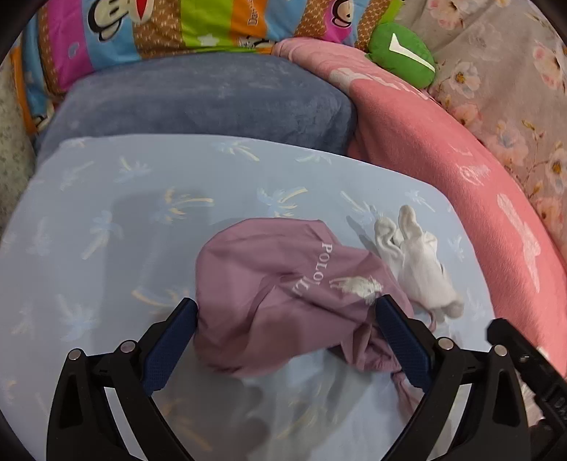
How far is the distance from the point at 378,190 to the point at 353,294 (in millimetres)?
191

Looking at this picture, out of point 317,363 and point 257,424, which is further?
point 317,363

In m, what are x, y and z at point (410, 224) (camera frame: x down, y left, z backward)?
(-0.006, -0.118, -0.186)

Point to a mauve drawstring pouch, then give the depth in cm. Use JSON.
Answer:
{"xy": [282, 298], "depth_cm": 11.3}

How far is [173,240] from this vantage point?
6.41 inches

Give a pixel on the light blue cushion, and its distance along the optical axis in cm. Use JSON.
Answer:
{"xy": [100, 222], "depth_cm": 15.3}

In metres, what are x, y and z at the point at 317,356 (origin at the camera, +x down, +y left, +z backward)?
(0.088, -0.023, -0.138)

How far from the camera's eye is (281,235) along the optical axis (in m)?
0.13

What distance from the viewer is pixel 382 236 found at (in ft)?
0.60

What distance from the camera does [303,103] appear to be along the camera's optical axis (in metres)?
0.42

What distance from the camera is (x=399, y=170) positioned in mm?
422

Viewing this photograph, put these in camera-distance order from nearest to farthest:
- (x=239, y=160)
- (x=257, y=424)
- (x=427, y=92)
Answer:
(x=257, y=424)
(x=239, y=160)
(x=427, y=92)

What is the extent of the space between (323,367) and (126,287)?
0.15m

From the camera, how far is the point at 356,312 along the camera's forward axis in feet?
0.36

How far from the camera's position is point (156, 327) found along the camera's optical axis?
0.08 metres

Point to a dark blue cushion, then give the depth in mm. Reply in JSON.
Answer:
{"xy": [202, 101], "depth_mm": 321}

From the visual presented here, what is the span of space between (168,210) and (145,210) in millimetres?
23

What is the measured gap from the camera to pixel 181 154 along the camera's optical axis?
8.56 inches

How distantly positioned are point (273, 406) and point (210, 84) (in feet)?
1.63

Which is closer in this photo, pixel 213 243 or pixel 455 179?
pixel 213 243
